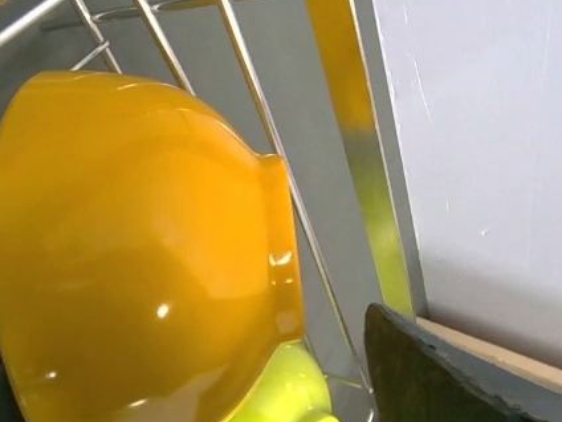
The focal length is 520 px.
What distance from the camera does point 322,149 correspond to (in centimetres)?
34.5

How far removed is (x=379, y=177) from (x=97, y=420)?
0.119 meters

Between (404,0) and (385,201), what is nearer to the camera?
(385,201)

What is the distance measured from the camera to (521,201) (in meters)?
0.415

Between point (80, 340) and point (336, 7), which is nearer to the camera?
point (80, 340)

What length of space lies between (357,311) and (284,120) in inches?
8.66

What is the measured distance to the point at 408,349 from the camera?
0.380 feet

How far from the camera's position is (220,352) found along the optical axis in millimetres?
99

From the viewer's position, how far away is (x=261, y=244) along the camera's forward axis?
0.107 m

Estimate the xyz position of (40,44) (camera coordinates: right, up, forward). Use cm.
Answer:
(-8.4, 5.8, 17.7)

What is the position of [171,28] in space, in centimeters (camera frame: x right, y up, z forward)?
(-4.6, 7.7, 22.0)

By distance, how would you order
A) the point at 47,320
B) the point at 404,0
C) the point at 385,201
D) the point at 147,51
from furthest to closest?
the point at 404,0 → the point at 147,51 → the point at 385,201 → the point at 47,320

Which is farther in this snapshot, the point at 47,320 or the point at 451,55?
the point at 451,55

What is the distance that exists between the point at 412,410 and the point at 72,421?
7.1cm

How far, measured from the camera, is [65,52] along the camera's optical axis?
185mm

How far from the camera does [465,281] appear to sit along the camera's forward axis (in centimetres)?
53.5

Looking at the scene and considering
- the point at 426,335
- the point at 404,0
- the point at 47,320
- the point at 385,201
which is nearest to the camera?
the point at 47,320

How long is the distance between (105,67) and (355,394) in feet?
1.384

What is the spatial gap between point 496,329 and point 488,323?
0.035 ft

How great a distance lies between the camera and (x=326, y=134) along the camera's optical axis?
1.132 ft

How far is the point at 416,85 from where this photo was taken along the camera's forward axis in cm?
38.5

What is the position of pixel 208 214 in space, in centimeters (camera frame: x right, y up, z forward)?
(-1.4, -0.1, 9.7)

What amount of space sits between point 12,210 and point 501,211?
416mm
